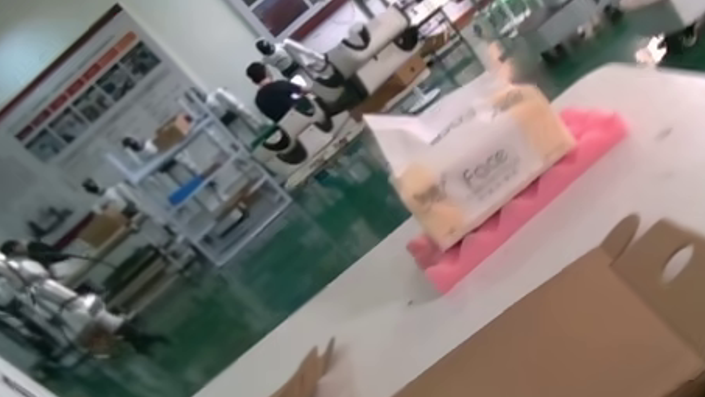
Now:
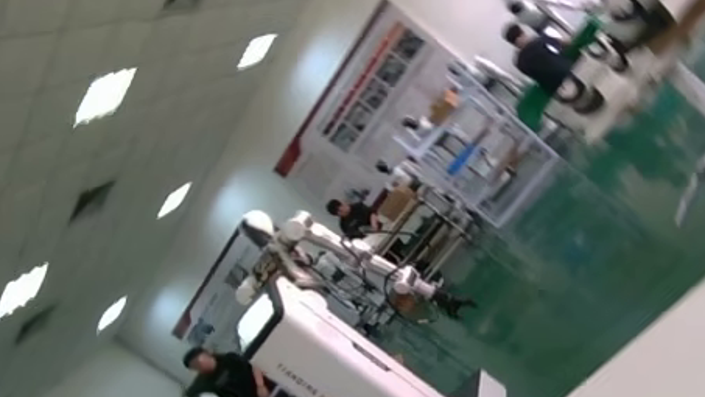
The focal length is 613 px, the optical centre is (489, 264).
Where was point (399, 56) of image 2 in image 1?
[127, 70]
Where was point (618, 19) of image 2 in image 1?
[324, 83]
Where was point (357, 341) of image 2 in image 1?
[9, 375]
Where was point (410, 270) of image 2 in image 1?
[93, 299]
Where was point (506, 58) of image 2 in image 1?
[249, 96]
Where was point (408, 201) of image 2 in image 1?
[118, 228]
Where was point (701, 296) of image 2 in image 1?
[294, 319]
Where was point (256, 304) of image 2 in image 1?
out of view
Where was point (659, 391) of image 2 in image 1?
[240, 393]
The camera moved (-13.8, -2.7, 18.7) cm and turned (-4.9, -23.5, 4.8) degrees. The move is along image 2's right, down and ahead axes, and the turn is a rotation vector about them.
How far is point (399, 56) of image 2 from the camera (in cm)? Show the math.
Same point in image 1: (127, 70)
Lens distortion: small
Corrected for the turn = (127, 70) rotated by (4.9, 23.5, -4.8) degrees = (393, 60)
Parallax in x = 393 − 399 = -6 px, too small to triangulate
Depth by eye ≈ 706.7 cm
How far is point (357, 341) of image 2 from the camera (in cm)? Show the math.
Same point in image 1: (9, 375)
Lens distortion: too large to triangulate
Depth by eye ≈ 237.8 cm
